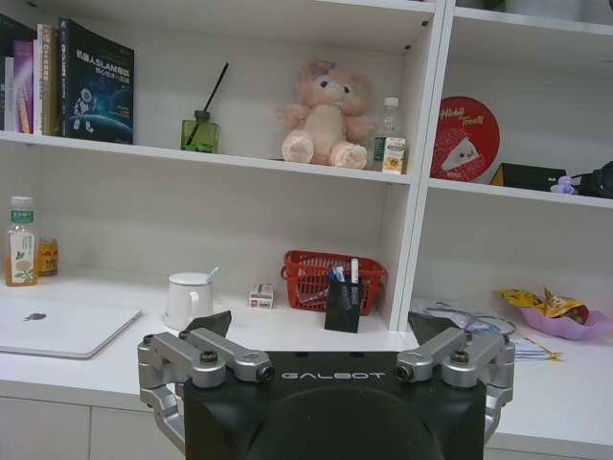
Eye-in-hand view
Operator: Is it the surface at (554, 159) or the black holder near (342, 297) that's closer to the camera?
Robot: The black holder near (342, 297)
